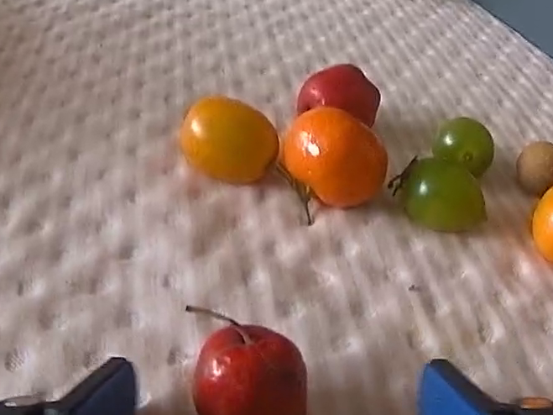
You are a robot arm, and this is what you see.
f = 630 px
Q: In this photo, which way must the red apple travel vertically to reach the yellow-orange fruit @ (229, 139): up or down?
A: up
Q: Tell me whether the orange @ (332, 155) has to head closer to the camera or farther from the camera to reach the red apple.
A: closer
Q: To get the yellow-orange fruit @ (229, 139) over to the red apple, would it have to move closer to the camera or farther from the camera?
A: closer
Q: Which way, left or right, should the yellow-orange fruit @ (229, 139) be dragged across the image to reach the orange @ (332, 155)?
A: right
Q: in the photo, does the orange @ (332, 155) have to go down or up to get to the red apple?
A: down
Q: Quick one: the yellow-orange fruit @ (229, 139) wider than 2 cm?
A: yes
